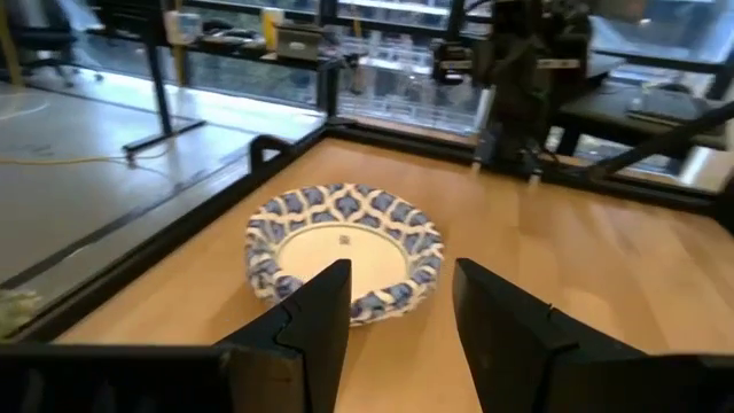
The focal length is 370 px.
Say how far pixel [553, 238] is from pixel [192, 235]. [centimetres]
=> 47.9
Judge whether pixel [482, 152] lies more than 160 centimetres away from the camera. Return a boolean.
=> False
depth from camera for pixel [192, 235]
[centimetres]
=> 44.8
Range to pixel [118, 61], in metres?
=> 3.519
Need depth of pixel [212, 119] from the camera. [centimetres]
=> 319.5
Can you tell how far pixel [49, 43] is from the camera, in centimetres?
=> 331.2
